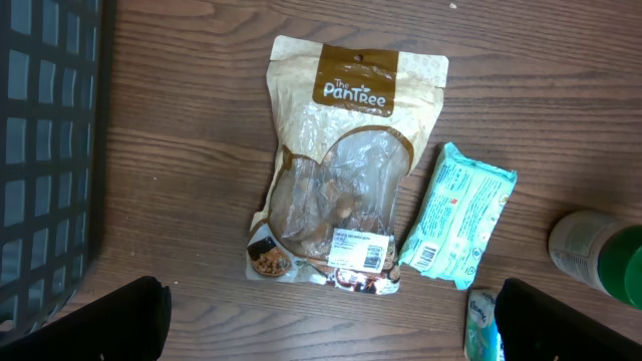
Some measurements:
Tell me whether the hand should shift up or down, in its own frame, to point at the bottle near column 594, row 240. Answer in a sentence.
Move the gripper down.
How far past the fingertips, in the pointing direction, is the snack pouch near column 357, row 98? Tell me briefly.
Estimated 21.0 centimetres.
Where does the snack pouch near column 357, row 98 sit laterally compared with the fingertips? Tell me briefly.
Roughly 3.0 centimetres right.
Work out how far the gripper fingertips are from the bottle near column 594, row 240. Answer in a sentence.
Distance is 29.9 centimetres.
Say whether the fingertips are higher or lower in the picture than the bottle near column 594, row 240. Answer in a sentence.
The fingertips are lower in the picture.
